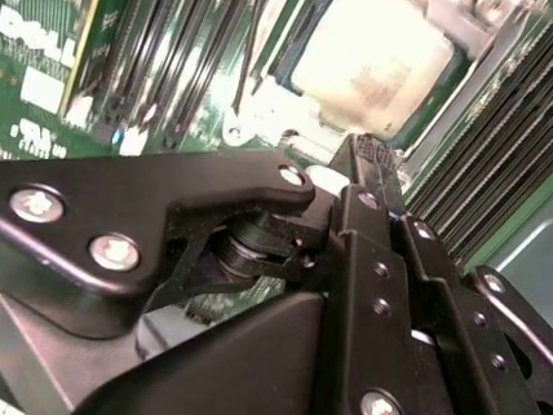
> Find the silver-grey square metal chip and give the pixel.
(376, 54)
